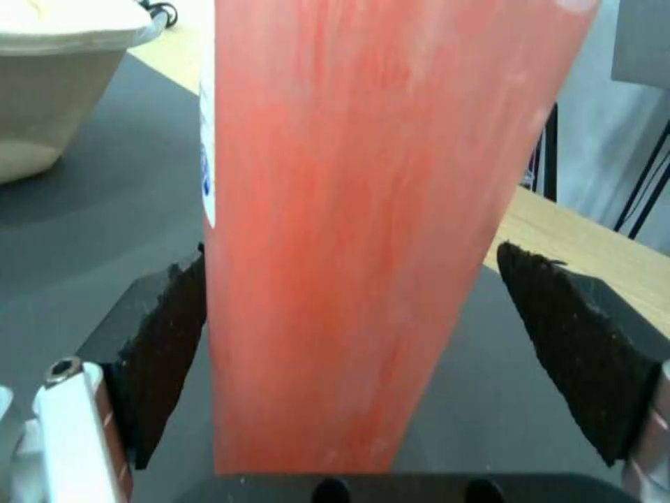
Hey, which is nearer the camera, point (x=645, y=54) or point (x=105, y=231)?
A) point (x=645, y=54) B) point (x=105, y=231)
B)
I'd like to know the distance between point (x=645, y=54) and point (x=49, y=40).
A) 7852 mm B) 1642 mm C) 3591 mm
B)
Guess how far point (x=26, y=52) is from the lens.
A) 68 mm B) 35 mm C) 262 mm D) 134 mm
D)
